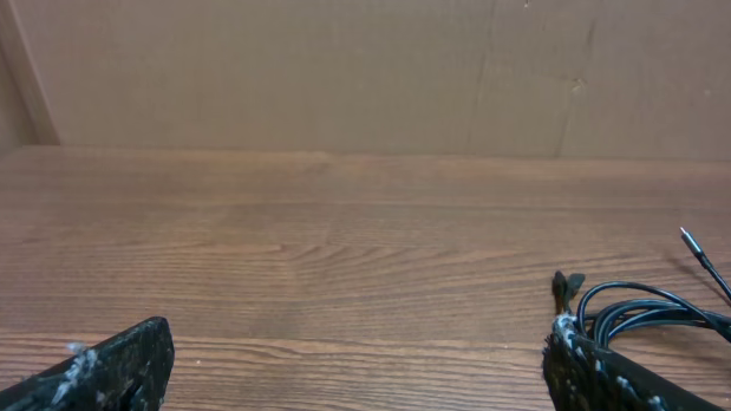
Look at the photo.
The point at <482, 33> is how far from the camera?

Approximately 539 mm.

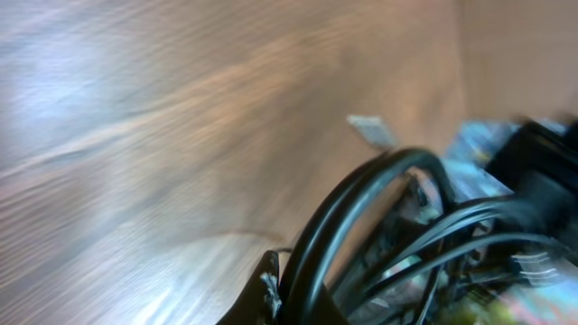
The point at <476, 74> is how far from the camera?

Approximately 831 mm.

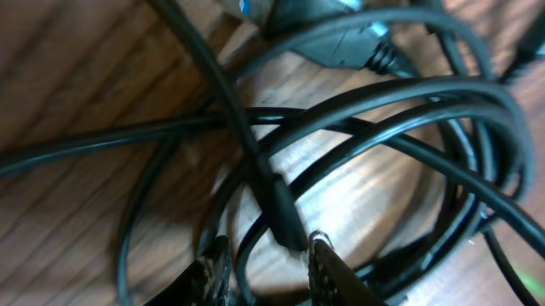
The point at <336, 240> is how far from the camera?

Approximately 125 mm.

